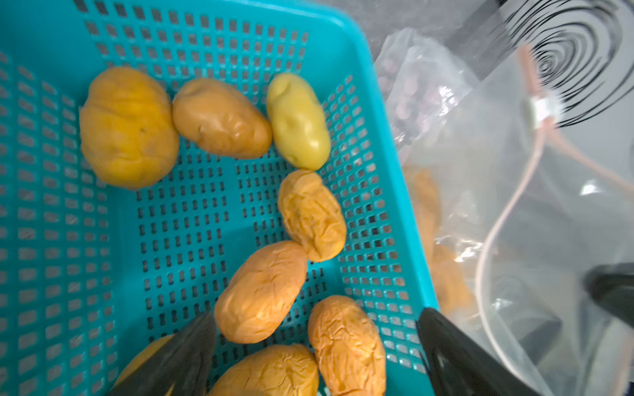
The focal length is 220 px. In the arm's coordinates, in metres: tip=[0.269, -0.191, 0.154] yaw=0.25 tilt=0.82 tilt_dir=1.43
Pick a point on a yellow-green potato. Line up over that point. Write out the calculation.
Yellow-green potato: at (298, 119)
Where the gripper would land: (273, 299)
Offset right in the image ≈ 0.014 m
Offset up in the image ≈ 0.148 m
Image right, in the arm's axes = (cos(yaw), sin(yaw)) = (cos(0.25), sin(0.25)) = (0.969, 0.247)
Image up, in the arm's axes = (-sin(yaw), cos(yaw)) = (-0.247, 0.969)
Move = offset right × image right + offset up × image up = 0.014 × (0.969, 0.247) + 0.148 × (-0.247, 0.969) = (-0.023, 0.147) m
Goal = tip + move = (0.269, -0.191) + (-0.023, 0.147) = (0.246, -0.044) m
Length of the move = √((-0.023)² + 0.147²) = 0.149 m
Lined up to begin with (within 0.02 m)? 0.149 ≥ 0.02, so no
